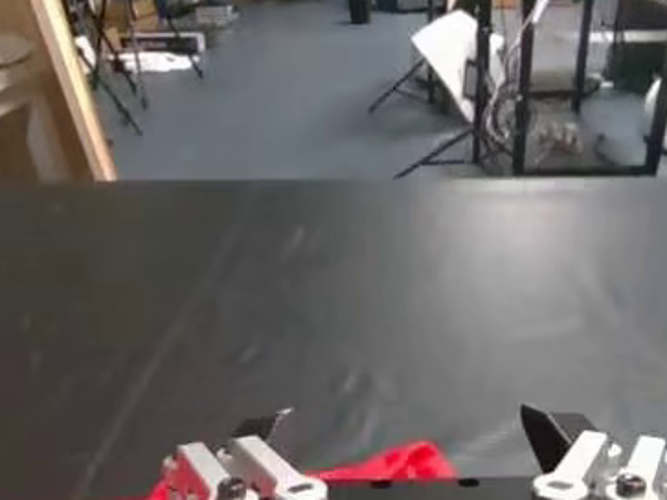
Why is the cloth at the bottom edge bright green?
The cloth at the bottom edge is actually red, not green.

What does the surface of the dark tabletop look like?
Smooth with faint creases and a soft sheen

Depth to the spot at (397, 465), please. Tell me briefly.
Maybe 0.25 m.

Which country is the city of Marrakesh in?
Marrakesh is in Morocco.

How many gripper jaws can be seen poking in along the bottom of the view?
There are two gripper jaws.

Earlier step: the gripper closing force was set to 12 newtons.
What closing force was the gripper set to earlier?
12 newtons

